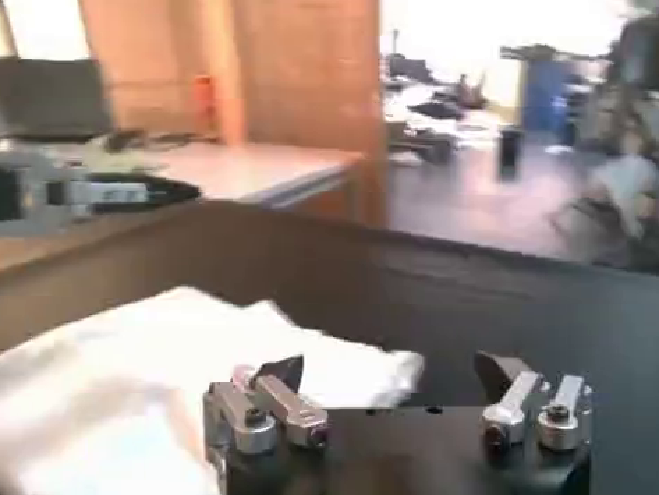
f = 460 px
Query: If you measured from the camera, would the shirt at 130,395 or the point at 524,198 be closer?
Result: shirt at 130,395
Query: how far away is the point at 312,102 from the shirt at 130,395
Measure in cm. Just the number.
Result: 138
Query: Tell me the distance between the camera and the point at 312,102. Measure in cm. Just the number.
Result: 157
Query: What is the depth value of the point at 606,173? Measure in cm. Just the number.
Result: 302
